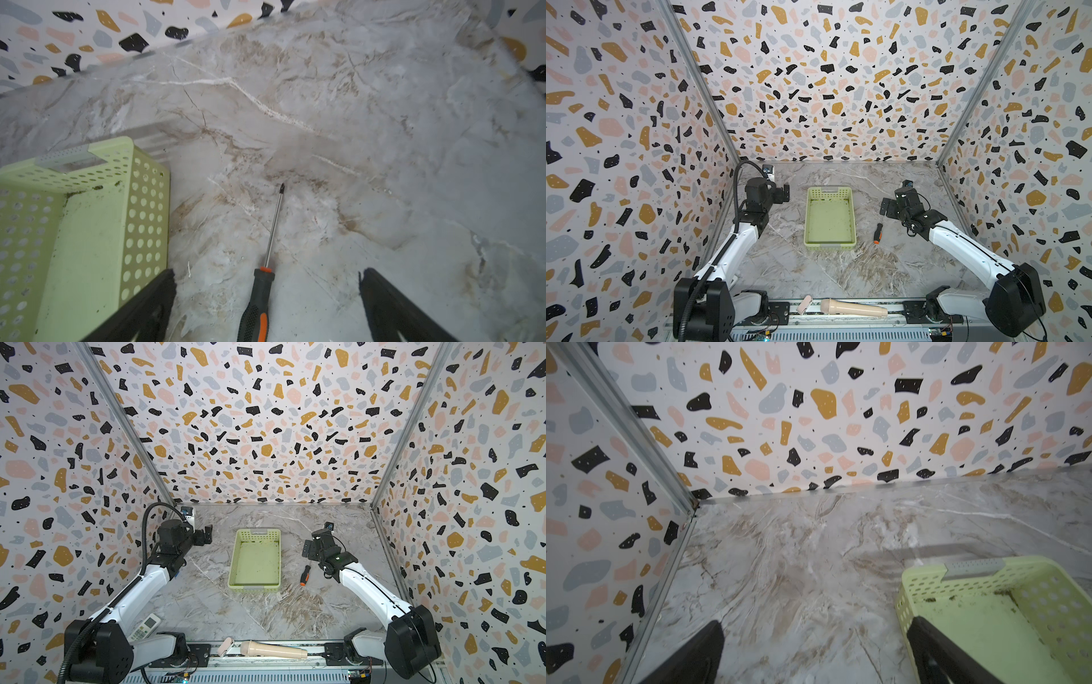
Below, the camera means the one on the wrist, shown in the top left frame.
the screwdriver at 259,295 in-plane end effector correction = Left: 0.8 cm, down: 12.4 cm
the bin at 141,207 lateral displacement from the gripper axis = Left: 14.7 cm
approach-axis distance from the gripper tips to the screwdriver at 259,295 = 6.8 cm
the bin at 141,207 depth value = 22.6 cm
